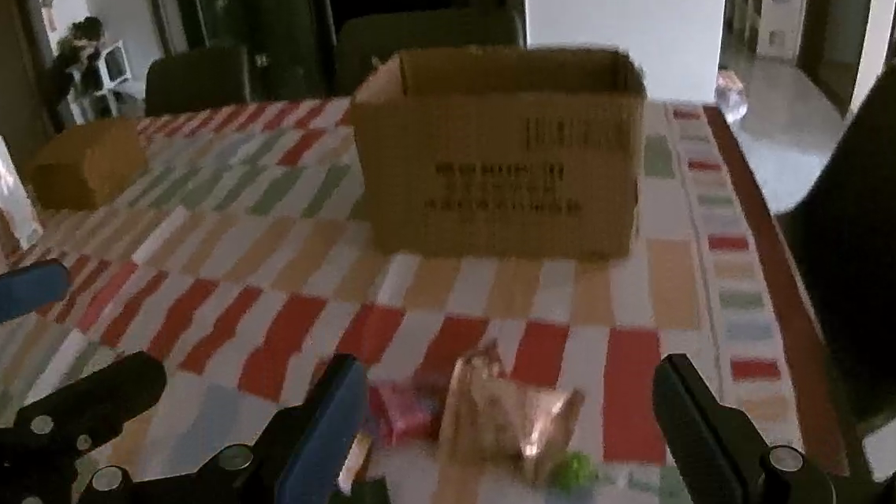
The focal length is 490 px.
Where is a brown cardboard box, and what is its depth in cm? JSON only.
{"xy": [496, 151], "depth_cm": 37.4}
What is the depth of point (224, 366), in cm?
34.4
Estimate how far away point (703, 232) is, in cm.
45.2
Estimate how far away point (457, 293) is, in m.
0.41
